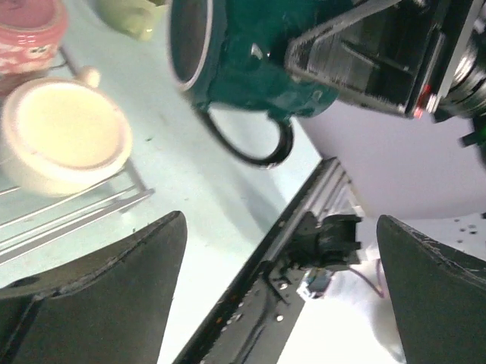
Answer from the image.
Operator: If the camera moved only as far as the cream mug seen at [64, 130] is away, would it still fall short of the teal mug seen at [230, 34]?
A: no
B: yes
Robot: A
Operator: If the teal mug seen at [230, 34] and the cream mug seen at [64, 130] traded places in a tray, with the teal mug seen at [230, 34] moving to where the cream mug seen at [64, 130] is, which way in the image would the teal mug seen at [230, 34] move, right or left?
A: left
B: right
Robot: A
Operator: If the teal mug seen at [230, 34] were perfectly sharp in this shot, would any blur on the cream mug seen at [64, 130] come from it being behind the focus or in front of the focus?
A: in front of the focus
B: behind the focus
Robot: B
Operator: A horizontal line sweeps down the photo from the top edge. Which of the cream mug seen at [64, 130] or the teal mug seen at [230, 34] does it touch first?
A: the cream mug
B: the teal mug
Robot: B
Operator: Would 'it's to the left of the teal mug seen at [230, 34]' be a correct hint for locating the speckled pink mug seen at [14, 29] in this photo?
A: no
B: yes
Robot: B
